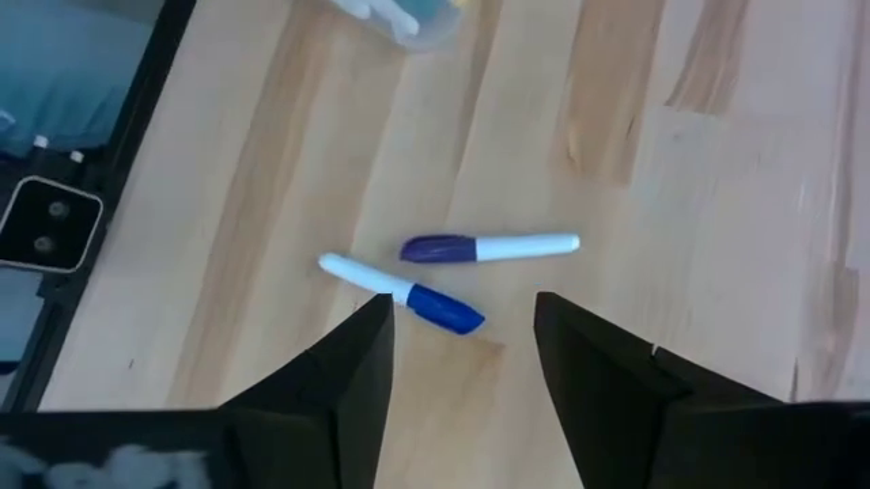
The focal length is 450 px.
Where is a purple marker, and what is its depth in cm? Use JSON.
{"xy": [439, 249], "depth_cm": 22.0}
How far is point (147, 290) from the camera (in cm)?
24.0
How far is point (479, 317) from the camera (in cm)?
21.4
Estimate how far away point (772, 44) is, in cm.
23.2
